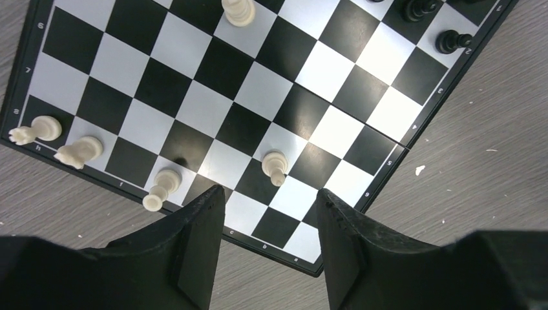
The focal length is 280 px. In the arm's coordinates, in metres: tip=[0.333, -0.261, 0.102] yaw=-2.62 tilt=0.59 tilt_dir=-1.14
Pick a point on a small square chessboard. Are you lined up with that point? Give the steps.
Small square chessboard: at (322, 83)
Spot straight below the gripper: (265, 156)
Error right in the image ≈ 0.042 m
Error up in the image ≈ 0.052 m
Image right, in the arm's axes = (cos(yaw), sin(yaw)) = (cos(-2.62), sin(-2.62)) = (-0.867, -0.498)
Image up, in the arm's axes = (-sin(yaw), cos(yaw)) = (0.498, -0.867)
Move = error right × image right + error up × image up = 0.042 × (-0.867, -0.498) + 0.052 × (0.498, -0.867) = (-0.011, -0.066) m
New position = tip + move = (0.333, -0.261) + (-0.011, -0.066) = (0.322, -0.327) m
Length of the move = √((-0.011)² + (-0.066)²) = 0.067 m
Lined up (within 0.02 m)? 0.067 ≥ 0.02, so no
